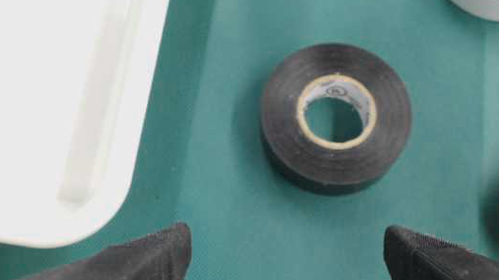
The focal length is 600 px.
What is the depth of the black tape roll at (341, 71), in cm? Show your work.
True size ≈ 6.9 cm
Opposite edges: (261, 118), (411, 118)
Apparent size = 411 - 261 = 150 px
Distance from the camera = focal length · true size / apparent size = 600 · 6.9 / 150 = 27.6 cm
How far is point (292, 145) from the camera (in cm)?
27.1
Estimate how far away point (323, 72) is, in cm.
28.1
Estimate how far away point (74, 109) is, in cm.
28.7
